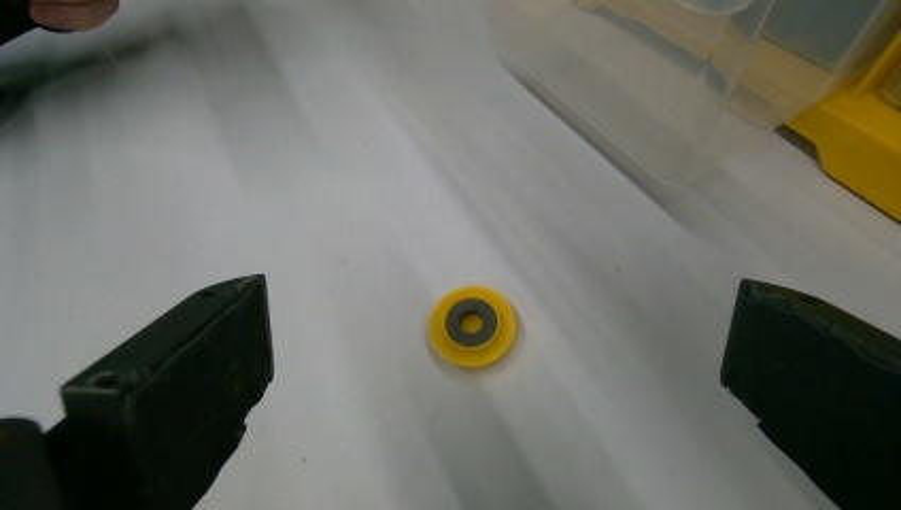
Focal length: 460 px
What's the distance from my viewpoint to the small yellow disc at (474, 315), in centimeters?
16 cm
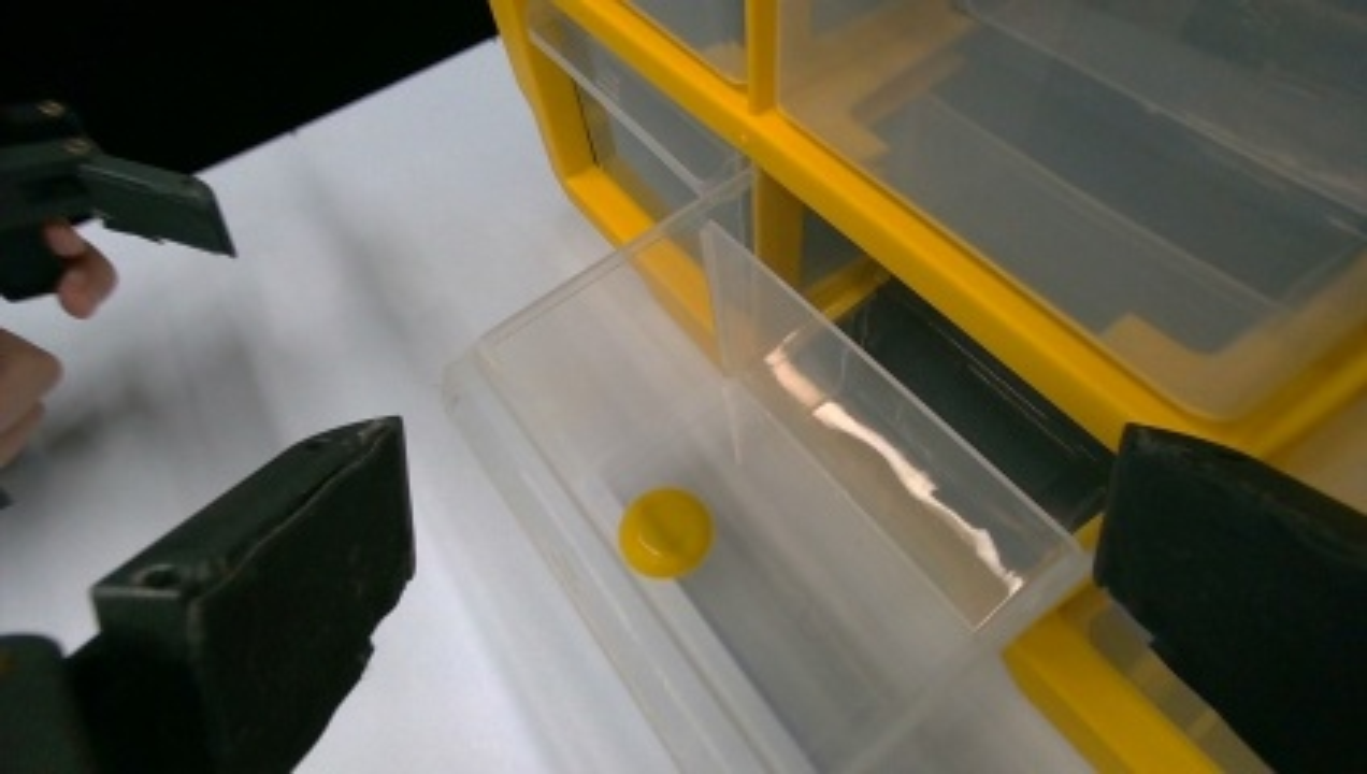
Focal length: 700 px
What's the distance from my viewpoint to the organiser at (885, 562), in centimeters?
23 cm
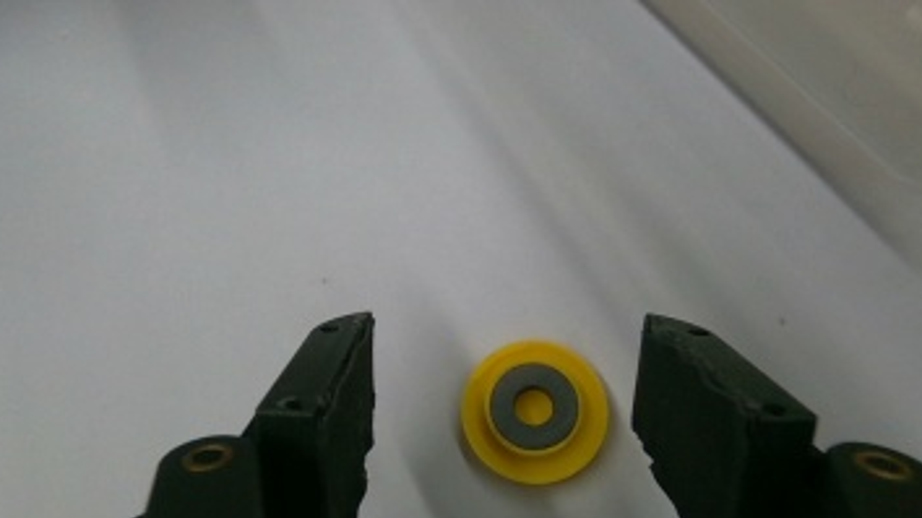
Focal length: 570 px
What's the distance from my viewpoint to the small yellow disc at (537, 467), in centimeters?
11 cm
